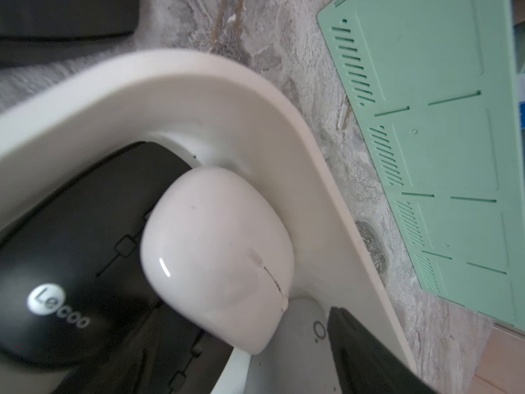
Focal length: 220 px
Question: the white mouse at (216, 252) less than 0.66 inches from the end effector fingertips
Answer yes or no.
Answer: no

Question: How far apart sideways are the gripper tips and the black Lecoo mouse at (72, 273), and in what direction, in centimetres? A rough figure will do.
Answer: Roughly 6 centimetres left for the black Lecoo mouse at (72, 273).

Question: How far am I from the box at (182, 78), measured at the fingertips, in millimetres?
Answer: The gap is 89 millimetres.

